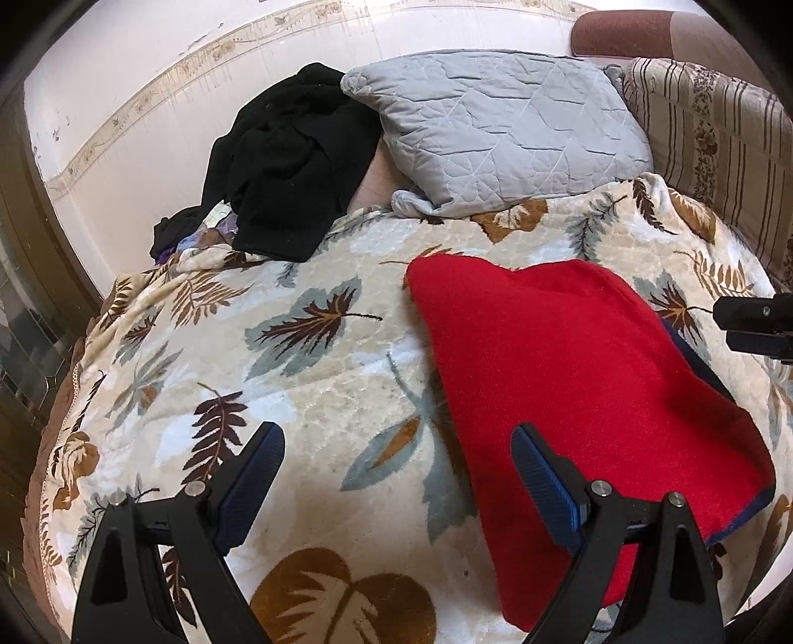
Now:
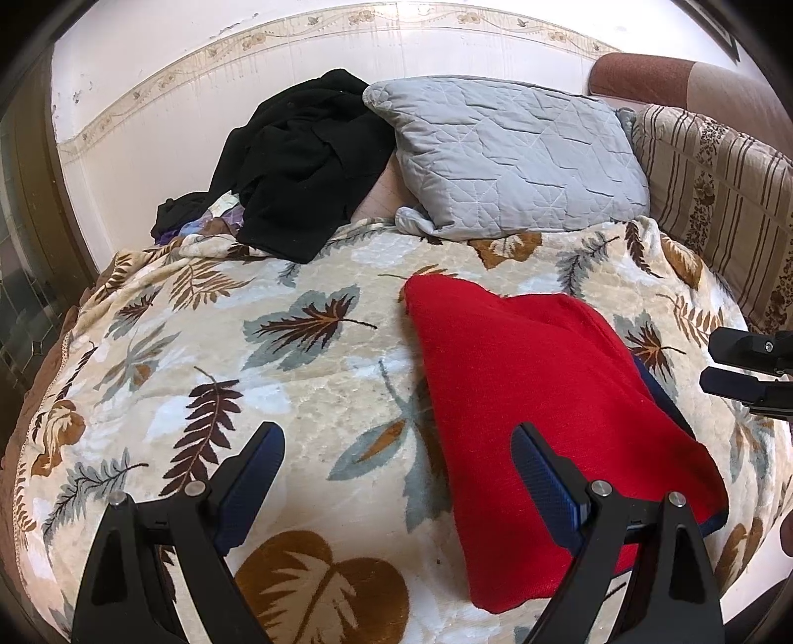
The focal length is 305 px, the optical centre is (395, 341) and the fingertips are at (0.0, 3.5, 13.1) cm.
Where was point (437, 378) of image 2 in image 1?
[448, 367]
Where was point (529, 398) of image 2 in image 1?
[549, 380]
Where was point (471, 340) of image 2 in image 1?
[482, 319]
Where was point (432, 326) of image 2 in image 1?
[438, 311]
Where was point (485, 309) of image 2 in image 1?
[495, 286]
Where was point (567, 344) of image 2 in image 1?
[587, 313]
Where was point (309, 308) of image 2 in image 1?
[310, 307]
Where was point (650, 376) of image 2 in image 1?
[680, 339]
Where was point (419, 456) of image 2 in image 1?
[437, 456]
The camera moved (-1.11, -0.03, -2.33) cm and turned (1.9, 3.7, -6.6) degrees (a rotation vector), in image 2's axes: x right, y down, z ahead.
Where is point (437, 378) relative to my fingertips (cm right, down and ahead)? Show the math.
In image 1: (448, 367)
Lens distortion: small
Corrected for the turn = (448, 367) rotated by (-1.9, -3.7, 6.6) degrees = (424, 382)
Shift in x = 424 − 437 = -13 px
Pixels from centre = 424 − 395 = 29 px
Depth = (focal length × move right − pixels from centre × move ahead) ÷ shift = (305 × (-1.11) − 29 × (-2.33)) ÷ (-13) = (-338.55 − (-67.57)) ÷ (-13) = -270.98 ÷ (-13) = 20.8 cm
Right of the camera = (x − centre x) × depth ÷ focal length = (437 − 395) × 20.8 ÷ 305 = 2.9 cm
Down from the camera = (y − centre y) × depth ÷ focal length = (378 − 341) × 20.8 ÷ 305 = 2.5 cm
Offset = (right, down, depth) − fingertips = (2.9, 2.5, 20.8) − (0.0, 3.5, 13.1) = (2.9, -1.0, 7.7) cm
Between the fingers? no
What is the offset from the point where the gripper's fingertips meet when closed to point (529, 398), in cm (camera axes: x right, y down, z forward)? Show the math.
In image 1: (549, 380)
Lens distortion: too large to triangulate
Depth ≈ 16.6 cm
Right of the camera ≈ 8.0 cm
Down from the camera ≈ 3.3 cm
Offset = (right, down, depth) − fingertips = (8.0, 3.3, 16.6) − (0.0, 3.5, 13.1) = (8.0, -0.2, 3.5) cm
Between the fingers? no
